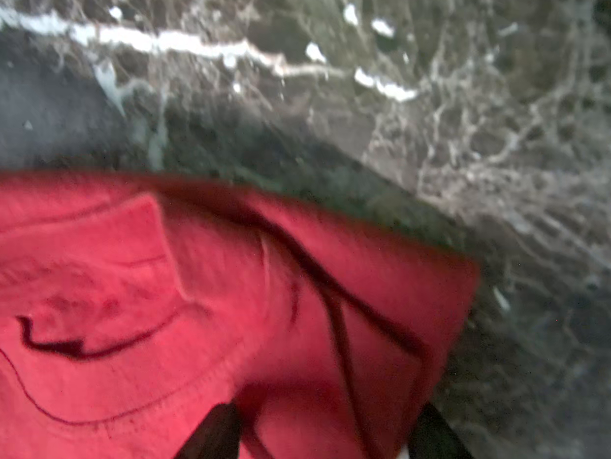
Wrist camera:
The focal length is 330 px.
In this image, the depth of pixel (559, 366) is roughly 7.9 centimeters.
The depth gap between pixel (346, 272) and the farther pixel (99, 118) is 3.8 centimeters.
Of the two, pixel (609, 35) and pixel (112, 225), the farther is pixel (112, 225).
From where the picture was taken, pixel (517, 213) is about 7.9 centimeters away.
The distance separating pixel (346, 272) and pixel (559, 366) is roughly 5.6 centimeters.
Looking through the camera, pixel (100, 349) is about 12.5 centimeters away.
